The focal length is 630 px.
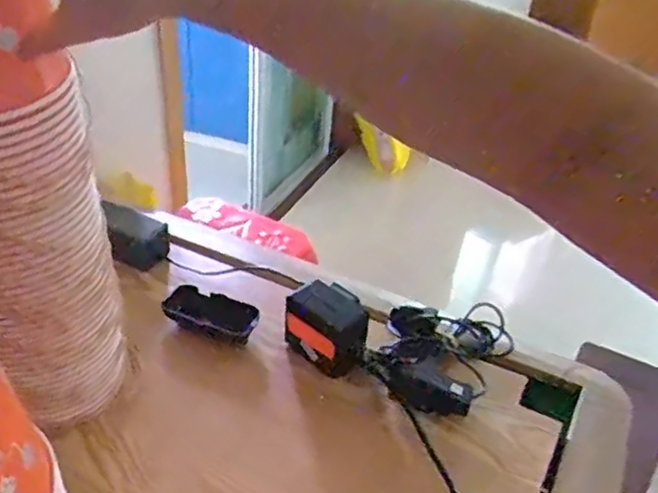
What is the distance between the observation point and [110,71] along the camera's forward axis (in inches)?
57.68

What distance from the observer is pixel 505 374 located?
2.279 ft

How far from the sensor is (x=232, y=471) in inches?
22.05

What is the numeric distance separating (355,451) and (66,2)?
1.453ft

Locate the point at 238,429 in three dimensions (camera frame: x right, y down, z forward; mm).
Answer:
(-90, 183, 606)

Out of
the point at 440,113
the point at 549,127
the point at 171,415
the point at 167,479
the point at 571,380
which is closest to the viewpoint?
the point at 549,127

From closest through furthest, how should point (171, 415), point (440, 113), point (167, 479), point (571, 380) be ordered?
point (440, 113) < point (167, 479) < point (171, 415) < point (571, 380)

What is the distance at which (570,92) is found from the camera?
331 mm

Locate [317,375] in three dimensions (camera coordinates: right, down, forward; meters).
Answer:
(-0.013, 0.137, 0.661)

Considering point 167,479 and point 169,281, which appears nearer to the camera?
point 167,479

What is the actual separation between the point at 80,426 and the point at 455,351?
39.6 cm

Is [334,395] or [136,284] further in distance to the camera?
[136,284]

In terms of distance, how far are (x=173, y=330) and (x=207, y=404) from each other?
0.328 feet

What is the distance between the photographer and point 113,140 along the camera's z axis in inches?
61.87

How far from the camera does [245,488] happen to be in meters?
0.542

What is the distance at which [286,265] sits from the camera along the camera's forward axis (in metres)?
0.890

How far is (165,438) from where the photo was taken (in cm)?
58.3

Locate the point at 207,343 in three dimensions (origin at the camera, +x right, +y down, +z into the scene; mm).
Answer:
(-136, 109, 687)

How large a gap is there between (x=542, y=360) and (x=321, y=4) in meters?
0.513

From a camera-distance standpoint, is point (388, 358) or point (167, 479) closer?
point (167, 479)

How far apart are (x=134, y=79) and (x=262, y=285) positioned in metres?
0.934

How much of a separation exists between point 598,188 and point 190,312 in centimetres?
48.3

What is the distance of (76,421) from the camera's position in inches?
22.42
